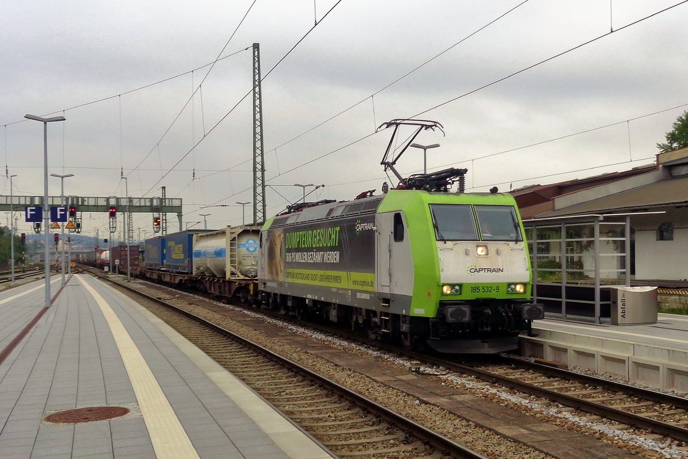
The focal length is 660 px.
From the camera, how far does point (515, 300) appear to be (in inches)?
483

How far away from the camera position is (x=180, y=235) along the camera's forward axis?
37781mm

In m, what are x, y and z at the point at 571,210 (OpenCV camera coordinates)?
(9.04, -0.76, 26.05)

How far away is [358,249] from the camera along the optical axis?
1450 centimetres

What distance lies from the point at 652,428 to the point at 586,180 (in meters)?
35.9

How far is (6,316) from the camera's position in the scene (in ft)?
69.9

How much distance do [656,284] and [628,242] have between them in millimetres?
9445

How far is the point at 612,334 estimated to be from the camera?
13.1m

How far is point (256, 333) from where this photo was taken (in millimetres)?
17797

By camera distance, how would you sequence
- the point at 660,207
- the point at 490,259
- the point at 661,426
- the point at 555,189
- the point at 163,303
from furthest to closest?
the point at 555,189 > the point at 163,303 > the point at 660,207 > the point at 490,259 > the point at 661,426

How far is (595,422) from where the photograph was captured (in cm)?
784

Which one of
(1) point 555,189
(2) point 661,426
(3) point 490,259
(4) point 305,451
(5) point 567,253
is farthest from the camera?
(1) point 555,189

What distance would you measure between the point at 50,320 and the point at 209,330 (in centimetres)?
523

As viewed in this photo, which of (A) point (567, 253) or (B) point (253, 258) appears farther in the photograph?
(B) point (253, 258)

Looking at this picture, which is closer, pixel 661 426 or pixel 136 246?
pixel 661 426

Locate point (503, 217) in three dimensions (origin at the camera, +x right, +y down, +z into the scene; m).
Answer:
(3.11, -0.23, 12.82)

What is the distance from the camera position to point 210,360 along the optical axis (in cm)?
1162

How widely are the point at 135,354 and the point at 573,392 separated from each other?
7.83 metres

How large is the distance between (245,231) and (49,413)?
848 inches

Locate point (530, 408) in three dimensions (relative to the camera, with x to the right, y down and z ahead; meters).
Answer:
(2.42, 2.32, 8.51)

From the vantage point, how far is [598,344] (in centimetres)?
1134

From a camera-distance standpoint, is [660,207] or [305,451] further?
[660,207]

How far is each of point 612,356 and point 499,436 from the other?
14.4ft
